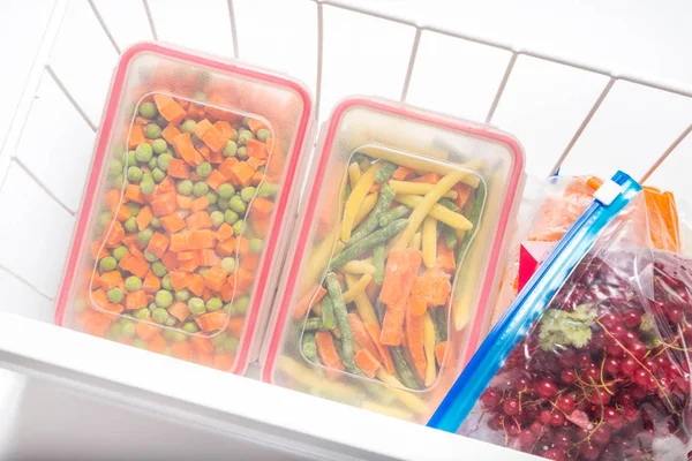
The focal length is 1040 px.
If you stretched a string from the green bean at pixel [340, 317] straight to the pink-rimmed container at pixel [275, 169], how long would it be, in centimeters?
Looks like 9.3 centimeters.
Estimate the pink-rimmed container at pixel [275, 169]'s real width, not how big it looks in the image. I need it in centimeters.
I'd say 12.0 centimeters.
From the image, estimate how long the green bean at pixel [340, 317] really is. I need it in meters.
0.054 meters end to end.
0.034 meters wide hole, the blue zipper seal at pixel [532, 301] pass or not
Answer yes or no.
Yes
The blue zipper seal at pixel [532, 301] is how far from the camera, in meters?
0.529 meters.
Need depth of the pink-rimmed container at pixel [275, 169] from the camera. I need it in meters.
0.597 meters, roughly.
